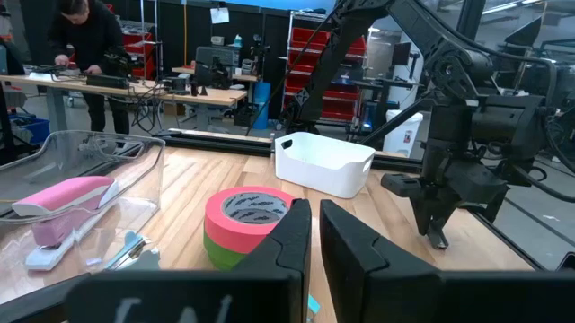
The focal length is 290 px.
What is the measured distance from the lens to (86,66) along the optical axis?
236.7 centimetres

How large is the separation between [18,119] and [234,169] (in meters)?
3.57

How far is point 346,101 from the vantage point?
190.19 inches

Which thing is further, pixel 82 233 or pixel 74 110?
pixel 74 110

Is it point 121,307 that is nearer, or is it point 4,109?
point 121,307

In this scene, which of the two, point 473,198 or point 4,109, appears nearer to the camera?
point 473,198

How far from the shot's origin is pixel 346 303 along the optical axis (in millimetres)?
74

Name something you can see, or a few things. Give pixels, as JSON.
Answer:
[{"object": "tape", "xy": [247, 223]}]

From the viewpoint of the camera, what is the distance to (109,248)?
0.36 metres

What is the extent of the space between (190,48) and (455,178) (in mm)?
5662

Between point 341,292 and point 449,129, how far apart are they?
1.305ft

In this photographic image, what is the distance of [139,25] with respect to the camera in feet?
16.70

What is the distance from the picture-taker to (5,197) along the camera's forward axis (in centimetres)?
38.8

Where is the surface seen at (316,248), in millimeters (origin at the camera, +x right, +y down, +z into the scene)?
(38, 118, 410)

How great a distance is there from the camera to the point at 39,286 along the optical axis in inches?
11.56

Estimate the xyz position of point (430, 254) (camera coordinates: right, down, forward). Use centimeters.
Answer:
(20.8, 13.3, 42.7)

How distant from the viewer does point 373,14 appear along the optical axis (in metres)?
0.54

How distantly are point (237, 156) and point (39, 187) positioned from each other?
40.5 cm
